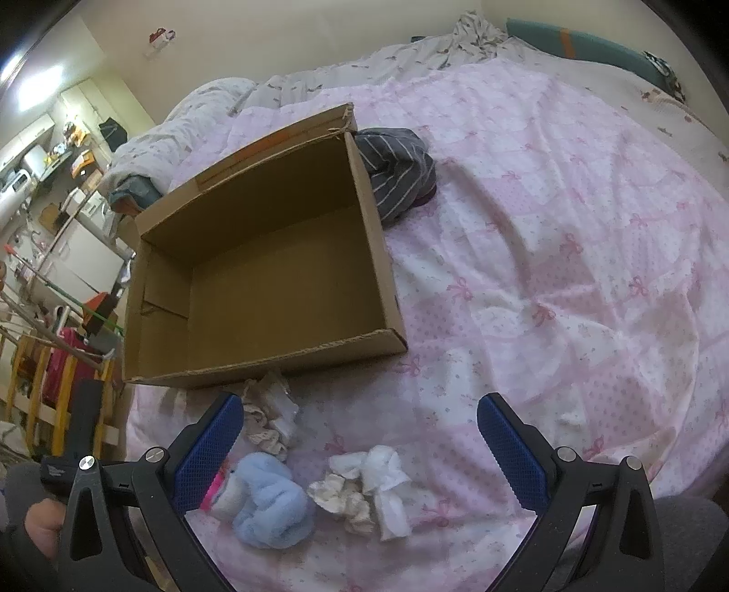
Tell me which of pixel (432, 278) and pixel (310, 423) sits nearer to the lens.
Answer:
pixel (310, 423)
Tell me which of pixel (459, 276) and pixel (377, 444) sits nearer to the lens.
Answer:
pixel (377, 444)
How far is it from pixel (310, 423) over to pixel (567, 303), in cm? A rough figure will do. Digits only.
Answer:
24
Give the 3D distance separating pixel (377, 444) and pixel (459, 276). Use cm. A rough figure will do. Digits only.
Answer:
17
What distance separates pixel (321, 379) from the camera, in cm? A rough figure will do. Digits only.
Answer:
24
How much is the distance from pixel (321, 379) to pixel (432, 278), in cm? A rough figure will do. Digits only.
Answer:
14
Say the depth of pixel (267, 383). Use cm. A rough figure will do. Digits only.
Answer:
21
